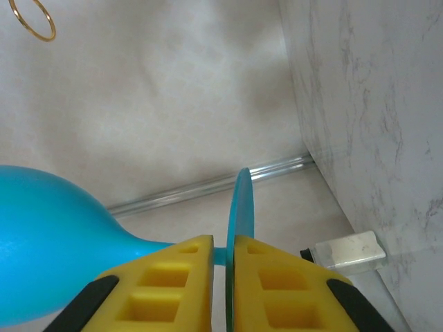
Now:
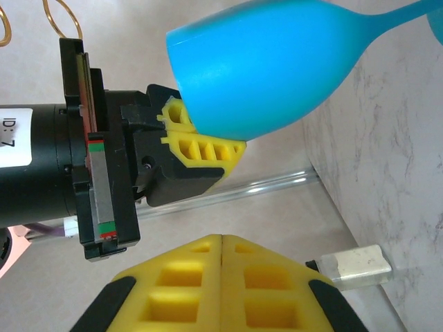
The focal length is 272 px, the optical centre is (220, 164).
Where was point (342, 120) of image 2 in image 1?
[334, 105]
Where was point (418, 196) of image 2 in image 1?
[408, 182]
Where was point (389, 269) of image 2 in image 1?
[383, 255]
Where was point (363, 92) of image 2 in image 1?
[351, 75]
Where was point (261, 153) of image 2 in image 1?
[257, 140]
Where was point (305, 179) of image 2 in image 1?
[302, 165]
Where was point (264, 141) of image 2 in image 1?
[259, 128]
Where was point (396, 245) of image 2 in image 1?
[390, 231]
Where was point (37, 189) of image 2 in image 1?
moved
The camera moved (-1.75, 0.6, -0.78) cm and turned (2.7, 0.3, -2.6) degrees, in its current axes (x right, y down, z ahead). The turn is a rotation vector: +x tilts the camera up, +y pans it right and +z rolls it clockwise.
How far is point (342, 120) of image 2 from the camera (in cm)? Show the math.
Same point in image 1: (334, 105)
Lens distortion: small
Corrected for the turn = (334, 105) rotated by (-2.7, -0.3, 2.6) degrees = (334, 124)
Shift in x = 334 − 342 = -8 px, too small to triangulate
Estimated depth ≈ 40.9 cm
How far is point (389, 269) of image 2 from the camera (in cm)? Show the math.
Same point in image 1: (383, 255)
Lens distortion: small
Corrected for the turn = (383, 255) rotated by (-2.7, -0.3, 2.6) degrees = (379, 277)
Shift in x = 379 − 389 = -10 px
Pixels from centre = 379 − 220 = 159 px
Depth = (focal length × move right − pixels from centre × move ahead) / shift = (272 × (-1.75) − 159 × (-0.78)) / (-10) = (-476 − (-124.02)) / (-10) = -351.98 / (-10) = 35.2 cm
